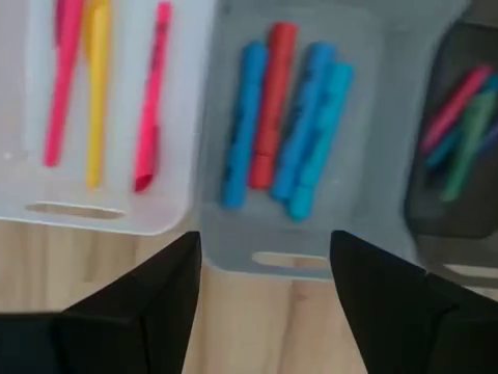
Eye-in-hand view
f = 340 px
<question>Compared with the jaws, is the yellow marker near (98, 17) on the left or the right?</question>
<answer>left</answer>
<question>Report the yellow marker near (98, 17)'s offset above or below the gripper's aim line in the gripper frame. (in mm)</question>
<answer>The gripper should go 89 mm up.</answer>
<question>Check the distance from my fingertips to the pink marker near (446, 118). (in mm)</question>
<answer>229 mm in a straight line.</answer>
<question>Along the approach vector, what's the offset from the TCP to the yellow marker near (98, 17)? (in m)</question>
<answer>About 0.158 m along the axis.</answer>
